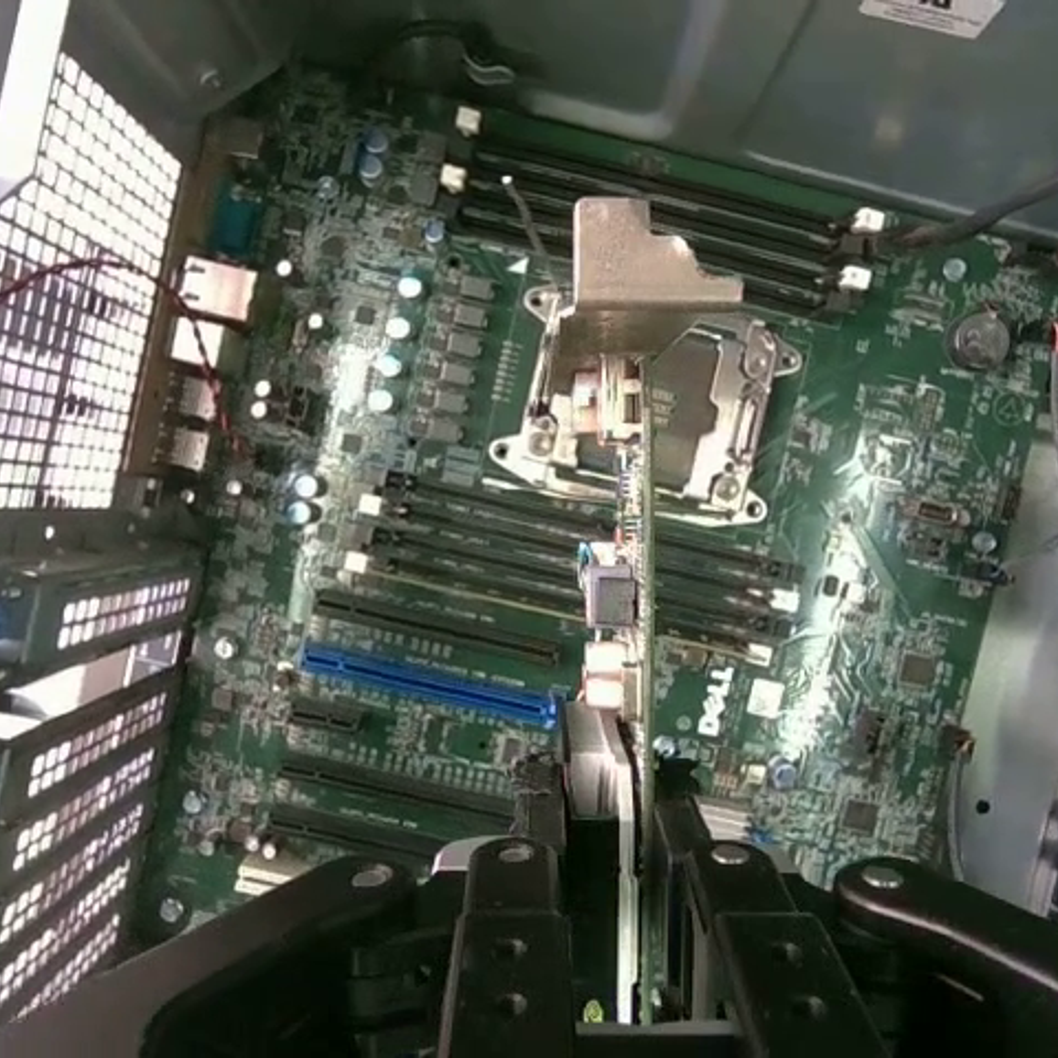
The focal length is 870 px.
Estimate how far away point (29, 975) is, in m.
0.243
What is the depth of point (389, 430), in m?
0.311
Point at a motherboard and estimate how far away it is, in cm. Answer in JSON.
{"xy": [397, 508], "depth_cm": 30.4}
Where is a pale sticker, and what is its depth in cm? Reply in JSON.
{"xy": [765, 693], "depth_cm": 31.8}
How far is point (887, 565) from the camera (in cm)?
31.7
